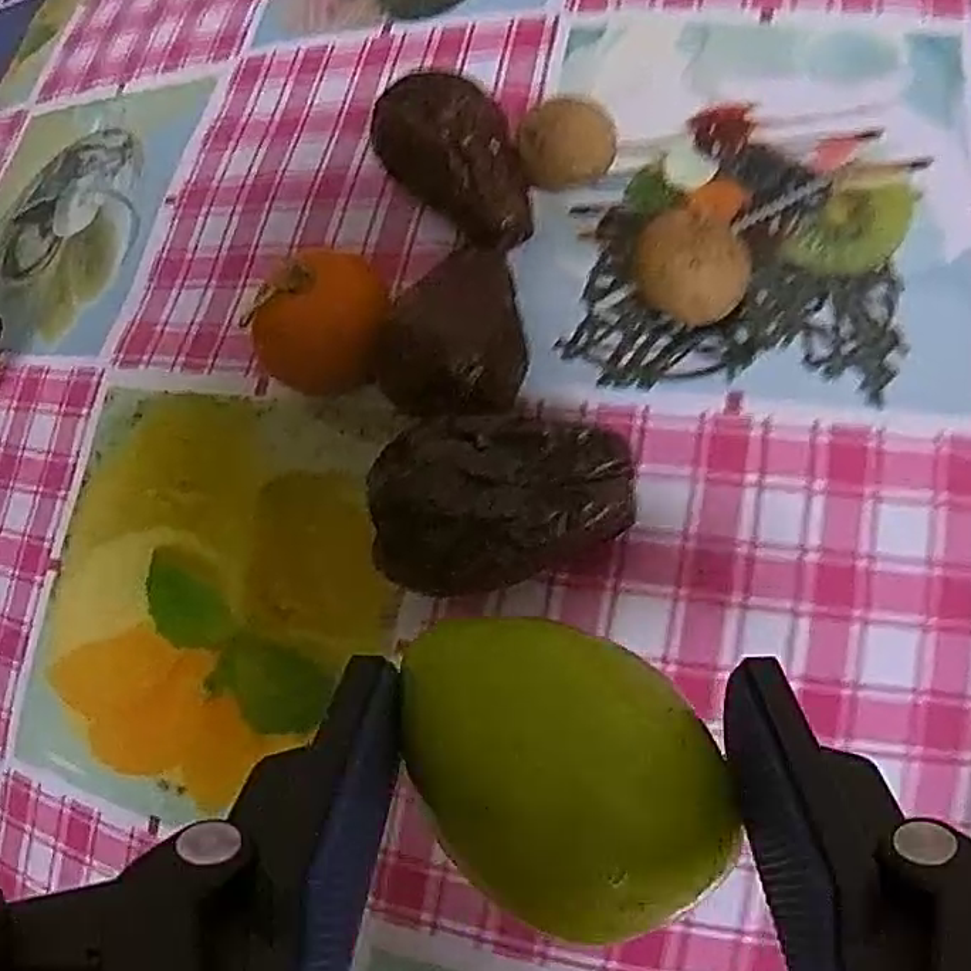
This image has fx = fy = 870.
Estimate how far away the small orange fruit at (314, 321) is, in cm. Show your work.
True size ≈ 3.4 cm
Edge pixels: (295, 388), (335, 250)
Apparent size = √((335 − 295)² + (388 − 250)²) = 144 px
Distance from the camera = focal length × true size ÷ apparent size = 870 × 3.4 ÷ 144 = 20.5 cm
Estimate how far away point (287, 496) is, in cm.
21.2
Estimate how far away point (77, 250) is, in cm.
27.1
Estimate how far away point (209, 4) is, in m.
0.297
